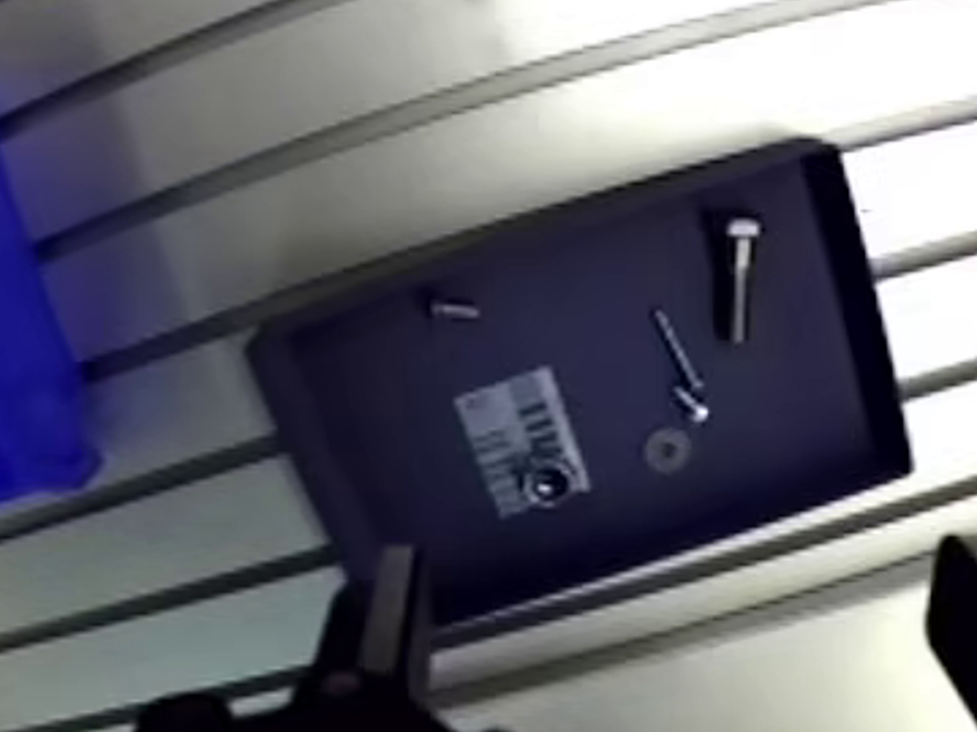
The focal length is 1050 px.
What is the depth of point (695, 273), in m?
0.359
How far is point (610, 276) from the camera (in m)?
0.360
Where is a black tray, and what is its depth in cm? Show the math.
Position in the image: (371, 368)
Edge pixels: (307, 484), (875, 294)
Span in the image = √((875 - 307)² + (484 - 294)²) = 599 px
Actual span ≈ 21.0 cm
Distance = focal length · actual span / span in the image = 1050 · 21.0 / 599 = 36.8 cm
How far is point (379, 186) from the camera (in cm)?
35.5
